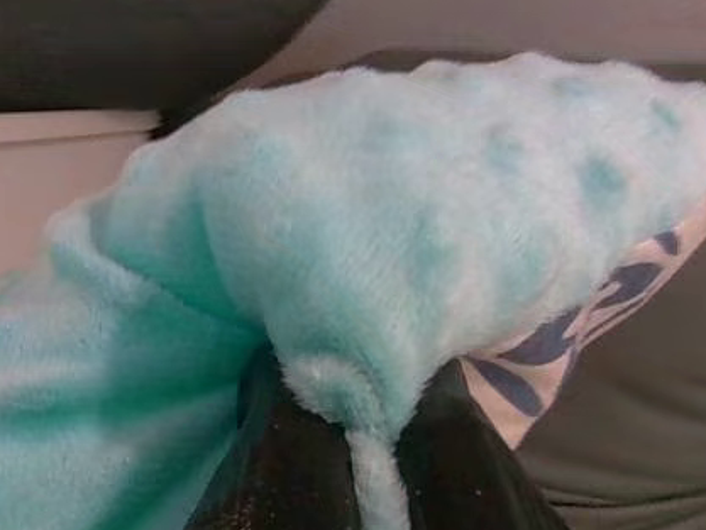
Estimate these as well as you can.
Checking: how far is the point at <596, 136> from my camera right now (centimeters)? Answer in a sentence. Along the camera's viewing axis, the point at <596, 136> is 12.2 centimeters out.
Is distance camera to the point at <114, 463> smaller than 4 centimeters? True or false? false
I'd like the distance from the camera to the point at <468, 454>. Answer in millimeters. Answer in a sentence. The point at <468, 454> is at a depth of 67 millimeters.
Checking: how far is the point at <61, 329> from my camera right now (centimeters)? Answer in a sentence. The point at <61, 329> sits 9.9 centimeters from the camera.
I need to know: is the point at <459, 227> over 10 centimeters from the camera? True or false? false
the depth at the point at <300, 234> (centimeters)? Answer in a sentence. The estimated depth of the point at <300, 234> from the camera is 7.7 centimeters.
